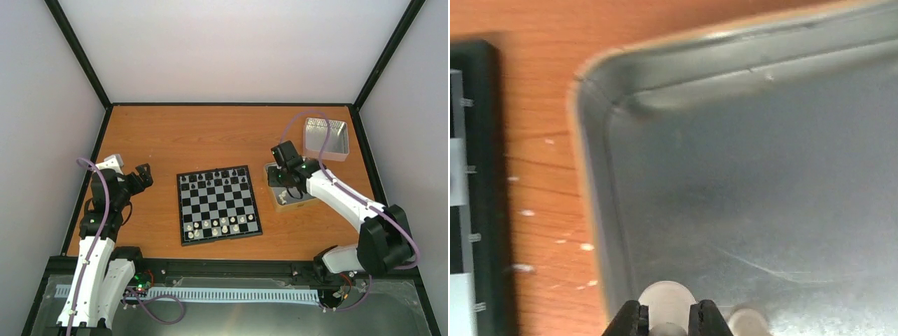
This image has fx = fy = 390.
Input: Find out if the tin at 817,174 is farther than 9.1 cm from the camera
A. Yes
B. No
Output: A. Yes
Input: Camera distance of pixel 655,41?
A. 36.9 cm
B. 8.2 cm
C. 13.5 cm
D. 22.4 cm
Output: C. 13.5 cm
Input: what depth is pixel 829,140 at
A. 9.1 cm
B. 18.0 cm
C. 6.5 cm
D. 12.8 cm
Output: B. 18.0 cm
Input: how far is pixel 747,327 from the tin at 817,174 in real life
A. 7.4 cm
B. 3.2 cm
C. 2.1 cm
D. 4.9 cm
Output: A. 7.4 cm
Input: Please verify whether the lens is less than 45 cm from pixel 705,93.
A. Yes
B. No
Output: A. Yes
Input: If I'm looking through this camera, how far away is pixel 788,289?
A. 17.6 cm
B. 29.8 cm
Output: A. 17.6 cm
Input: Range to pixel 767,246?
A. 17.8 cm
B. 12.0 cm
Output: A. 17.8 cm
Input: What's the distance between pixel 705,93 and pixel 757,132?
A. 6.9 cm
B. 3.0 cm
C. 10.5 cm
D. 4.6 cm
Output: B. 3.0 cm
